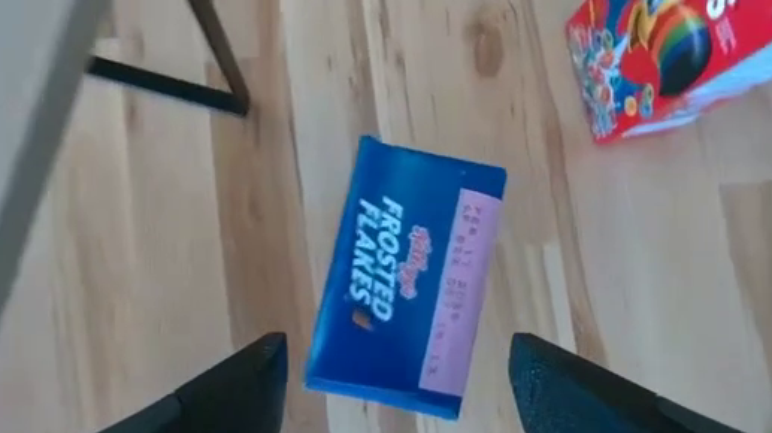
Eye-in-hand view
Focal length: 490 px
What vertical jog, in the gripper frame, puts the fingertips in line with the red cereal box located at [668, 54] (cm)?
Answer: up: 7.3
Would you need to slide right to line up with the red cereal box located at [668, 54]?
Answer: Yes.
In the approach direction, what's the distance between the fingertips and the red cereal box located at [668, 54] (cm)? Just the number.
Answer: 12.1
